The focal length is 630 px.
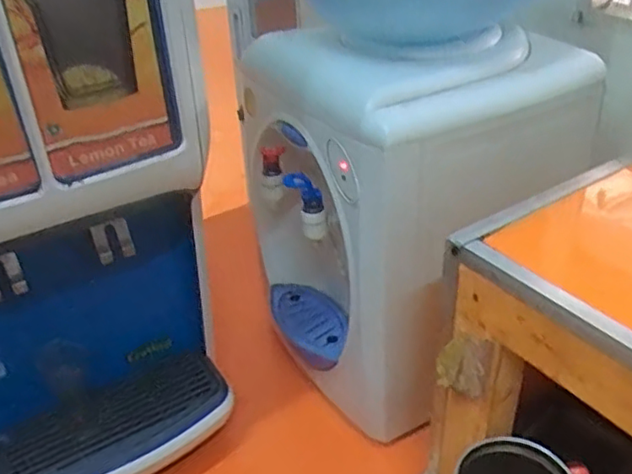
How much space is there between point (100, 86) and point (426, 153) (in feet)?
0.94

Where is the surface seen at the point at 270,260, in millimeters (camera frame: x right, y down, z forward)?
(-65, 33, 895)

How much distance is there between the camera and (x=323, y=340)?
80.0 centimetres

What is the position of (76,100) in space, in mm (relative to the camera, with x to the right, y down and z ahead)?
(-191, -109, 502)

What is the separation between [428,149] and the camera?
0.57 metres

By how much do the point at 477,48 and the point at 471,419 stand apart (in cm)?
36.7

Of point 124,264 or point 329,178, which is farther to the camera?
point 124,264

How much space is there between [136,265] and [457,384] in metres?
0.41

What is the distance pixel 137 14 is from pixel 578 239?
451 millimetres

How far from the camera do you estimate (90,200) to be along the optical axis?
1.752ft

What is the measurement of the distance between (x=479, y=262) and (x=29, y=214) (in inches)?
14.19

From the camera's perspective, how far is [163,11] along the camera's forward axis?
1.733 feet

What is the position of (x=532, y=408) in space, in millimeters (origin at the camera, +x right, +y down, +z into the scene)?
(215, 171, 623)

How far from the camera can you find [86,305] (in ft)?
2.40

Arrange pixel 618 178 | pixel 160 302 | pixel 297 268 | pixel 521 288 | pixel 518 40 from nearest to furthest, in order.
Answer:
pixel 521 288, pixel 618 178, pixel 518 40, pixel 160 302, pixel 297 268

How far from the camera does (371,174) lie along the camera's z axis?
57.0 cm

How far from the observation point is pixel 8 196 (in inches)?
19.38

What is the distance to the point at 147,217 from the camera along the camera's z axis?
2.285 feet

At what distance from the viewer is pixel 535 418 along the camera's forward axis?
2.042 ft

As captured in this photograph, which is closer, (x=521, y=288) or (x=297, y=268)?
(x=521, y=288)

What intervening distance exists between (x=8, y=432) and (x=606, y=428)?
0.63 meters

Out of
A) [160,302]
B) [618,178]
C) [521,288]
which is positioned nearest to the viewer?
[521,288]

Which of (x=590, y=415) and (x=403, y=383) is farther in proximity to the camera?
(x=403, y=383)
